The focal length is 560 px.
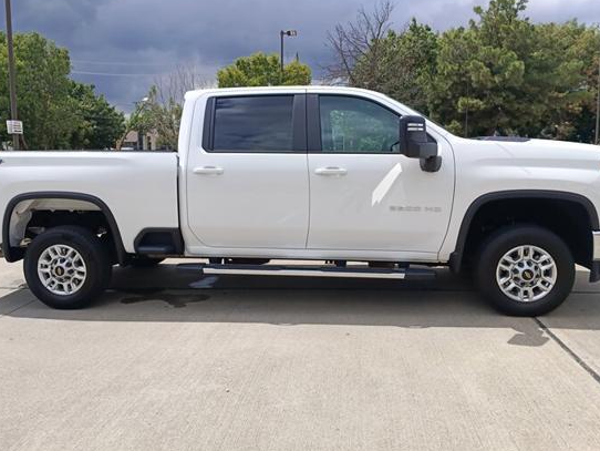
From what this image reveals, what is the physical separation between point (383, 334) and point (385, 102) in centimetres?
209

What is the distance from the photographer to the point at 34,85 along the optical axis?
30.0 meters

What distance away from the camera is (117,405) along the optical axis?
3.50m

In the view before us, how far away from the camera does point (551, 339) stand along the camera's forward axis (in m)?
4.68

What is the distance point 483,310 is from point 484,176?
1.34m

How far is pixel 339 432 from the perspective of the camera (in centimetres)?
318

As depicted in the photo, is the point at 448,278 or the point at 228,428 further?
the point at 448,278

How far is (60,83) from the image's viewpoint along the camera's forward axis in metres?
31.3

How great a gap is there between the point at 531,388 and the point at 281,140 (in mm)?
2917

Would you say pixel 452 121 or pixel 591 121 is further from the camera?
pixel 591 121

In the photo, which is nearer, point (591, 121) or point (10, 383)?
point (10, 383)

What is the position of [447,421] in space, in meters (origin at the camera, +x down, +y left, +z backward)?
(1.14, -0.86, -3.32)

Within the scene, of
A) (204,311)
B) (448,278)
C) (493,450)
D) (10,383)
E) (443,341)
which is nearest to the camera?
(493,450)

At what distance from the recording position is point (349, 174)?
199 inches

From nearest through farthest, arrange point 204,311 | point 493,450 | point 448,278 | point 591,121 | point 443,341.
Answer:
point 493,450 → point 443,341 → point 204,311 → point 448,278 → point 591,121

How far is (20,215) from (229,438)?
11.8 ft

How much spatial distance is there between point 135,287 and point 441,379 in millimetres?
3823

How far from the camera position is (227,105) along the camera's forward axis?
17.7ft

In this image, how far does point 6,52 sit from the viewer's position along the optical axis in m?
28.2

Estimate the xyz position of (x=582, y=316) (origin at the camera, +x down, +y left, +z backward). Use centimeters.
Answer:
(84, -263, -533)

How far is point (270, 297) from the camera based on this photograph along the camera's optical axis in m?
5.96

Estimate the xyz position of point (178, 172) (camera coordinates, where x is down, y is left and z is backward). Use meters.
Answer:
(-0.49, 1.13, -5.20)

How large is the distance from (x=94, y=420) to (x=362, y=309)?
286 centimetres
